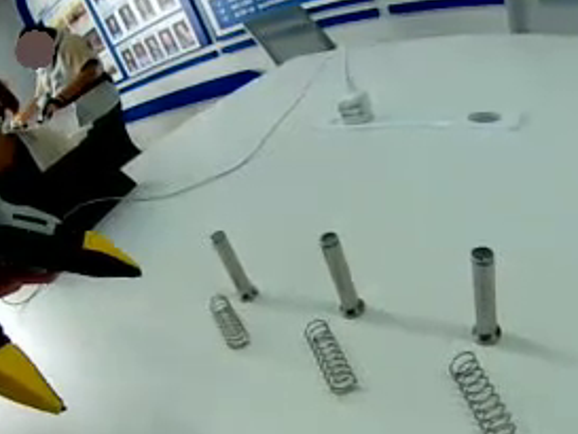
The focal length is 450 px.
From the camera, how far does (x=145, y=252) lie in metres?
0.477

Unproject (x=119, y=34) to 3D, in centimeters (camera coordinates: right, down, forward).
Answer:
(-134.9, -157.5, 329.4)

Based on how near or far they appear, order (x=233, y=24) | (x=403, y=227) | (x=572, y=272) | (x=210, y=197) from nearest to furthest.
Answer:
(x=572, y=272)
(x=403, y=227)
(x=210, y=197)
(x=233, y=24)

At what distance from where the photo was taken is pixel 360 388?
225mm

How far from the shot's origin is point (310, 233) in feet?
1.257

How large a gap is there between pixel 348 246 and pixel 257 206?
0.150 m

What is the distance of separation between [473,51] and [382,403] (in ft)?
2.607

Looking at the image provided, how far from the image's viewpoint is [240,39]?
2766mm

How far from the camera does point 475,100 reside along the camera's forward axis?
54.7cm

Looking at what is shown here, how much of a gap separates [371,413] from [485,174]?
259mm

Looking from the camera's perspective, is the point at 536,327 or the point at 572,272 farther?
the point at 572,272

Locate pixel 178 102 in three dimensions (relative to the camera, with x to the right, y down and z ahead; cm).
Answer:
(-86.1, -94.7, 343.7)

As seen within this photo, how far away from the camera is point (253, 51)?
109.54 inches

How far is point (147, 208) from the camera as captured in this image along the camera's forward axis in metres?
0.600

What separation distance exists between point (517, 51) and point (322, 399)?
789mm

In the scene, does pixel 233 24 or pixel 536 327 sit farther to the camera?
pixel 233 24

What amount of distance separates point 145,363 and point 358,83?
63.4cm

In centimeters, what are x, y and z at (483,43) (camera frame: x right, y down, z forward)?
(40.5, -39.8, 85.1)

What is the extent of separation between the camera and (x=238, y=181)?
1.813 feet

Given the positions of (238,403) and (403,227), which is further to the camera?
(403,227)

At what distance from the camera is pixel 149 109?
3.667 meters

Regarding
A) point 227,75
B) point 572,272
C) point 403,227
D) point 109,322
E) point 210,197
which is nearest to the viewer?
point 572,272

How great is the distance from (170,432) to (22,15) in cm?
504.0
